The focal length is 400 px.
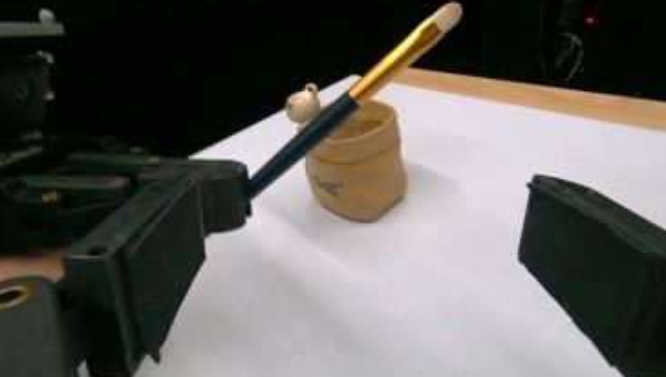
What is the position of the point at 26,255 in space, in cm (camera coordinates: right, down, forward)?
(-10.9, 2.4, 13.9)

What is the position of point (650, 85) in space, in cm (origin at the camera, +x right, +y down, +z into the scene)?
(112.1, -36.6, 140.3)

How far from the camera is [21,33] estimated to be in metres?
0.161

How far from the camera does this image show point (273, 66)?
1.166 meters

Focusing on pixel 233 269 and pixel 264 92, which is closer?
pixel 233 269

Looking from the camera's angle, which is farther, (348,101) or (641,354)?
(348,101)

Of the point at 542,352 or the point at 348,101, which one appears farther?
the point at 542,352

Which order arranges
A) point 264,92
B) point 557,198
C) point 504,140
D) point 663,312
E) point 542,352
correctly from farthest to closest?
point 264,92 → point 504,140 → point 542,352 → point 557,198 → point 663,312

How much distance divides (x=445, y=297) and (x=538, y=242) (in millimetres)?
160

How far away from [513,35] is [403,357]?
4.604 ft

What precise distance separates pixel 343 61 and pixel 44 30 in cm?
119.2

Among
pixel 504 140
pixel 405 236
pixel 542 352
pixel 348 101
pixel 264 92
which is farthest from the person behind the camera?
pixel 264 92

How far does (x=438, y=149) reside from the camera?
0.387 meters

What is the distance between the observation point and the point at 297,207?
356mm

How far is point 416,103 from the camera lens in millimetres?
485

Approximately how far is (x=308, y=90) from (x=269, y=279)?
143mm

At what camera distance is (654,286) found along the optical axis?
0.066 metres

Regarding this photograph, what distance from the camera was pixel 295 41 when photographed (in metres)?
1.174

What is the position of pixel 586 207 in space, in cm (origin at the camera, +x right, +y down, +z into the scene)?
(5.1, 0.4, 8.1)

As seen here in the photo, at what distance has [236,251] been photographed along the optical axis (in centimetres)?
32.1

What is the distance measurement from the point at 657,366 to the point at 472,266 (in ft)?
0.637

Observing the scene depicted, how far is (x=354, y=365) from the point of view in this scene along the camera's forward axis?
0.722 ft

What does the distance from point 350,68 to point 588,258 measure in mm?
1313
